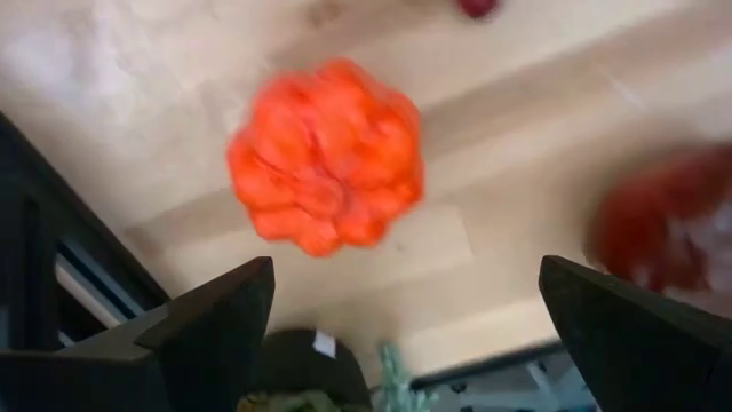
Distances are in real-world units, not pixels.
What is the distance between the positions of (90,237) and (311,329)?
0.452 ft

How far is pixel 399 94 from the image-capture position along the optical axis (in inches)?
6.69

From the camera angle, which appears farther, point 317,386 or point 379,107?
point 317,386

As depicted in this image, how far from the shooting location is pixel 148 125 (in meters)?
0.17

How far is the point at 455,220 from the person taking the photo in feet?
0.68

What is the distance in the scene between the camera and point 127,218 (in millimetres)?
201

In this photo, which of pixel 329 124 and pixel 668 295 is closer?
pixel 329 124

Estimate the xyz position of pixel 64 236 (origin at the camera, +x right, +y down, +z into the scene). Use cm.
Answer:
(-15.4, 1.4, 18.5)

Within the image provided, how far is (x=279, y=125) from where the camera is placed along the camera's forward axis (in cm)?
12.1

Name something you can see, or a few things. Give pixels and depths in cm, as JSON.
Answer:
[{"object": "small ribbed orange fruit", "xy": [326, 155], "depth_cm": 12.5}]

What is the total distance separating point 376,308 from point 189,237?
12.2cm

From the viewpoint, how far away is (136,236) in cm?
20.8

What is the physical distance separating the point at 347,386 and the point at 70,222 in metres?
0.17

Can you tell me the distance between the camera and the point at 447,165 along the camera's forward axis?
189mm

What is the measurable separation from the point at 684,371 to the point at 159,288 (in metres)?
0.24

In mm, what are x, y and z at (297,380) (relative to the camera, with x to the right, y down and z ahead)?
(-36, 86, 186)

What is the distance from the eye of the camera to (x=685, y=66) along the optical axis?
167mm

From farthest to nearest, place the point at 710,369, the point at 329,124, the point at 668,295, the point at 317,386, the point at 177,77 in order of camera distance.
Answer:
the point at 317,386
the point at 177,77
the point at 668,295
the point at 329,124
the point at 710,369
